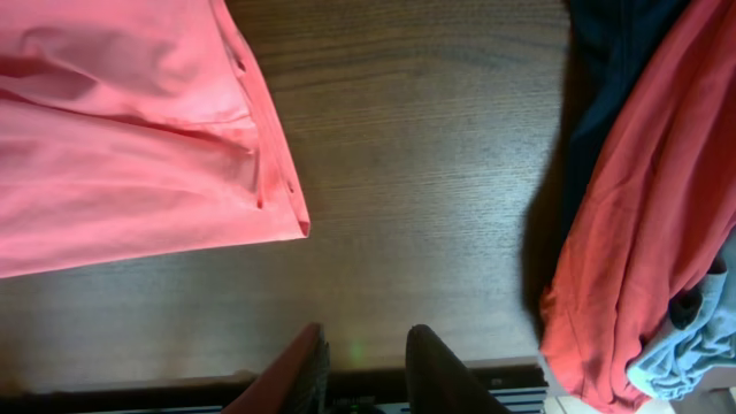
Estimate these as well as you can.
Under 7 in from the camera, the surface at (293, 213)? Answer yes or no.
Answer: No.
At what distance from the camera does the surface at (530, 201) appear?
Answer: 10.7 in.
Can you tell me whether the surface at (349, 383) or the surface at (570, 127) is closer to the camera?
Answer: The surface at (570, 127).
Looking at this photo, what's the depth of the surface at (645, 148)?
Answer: 8.4 in.
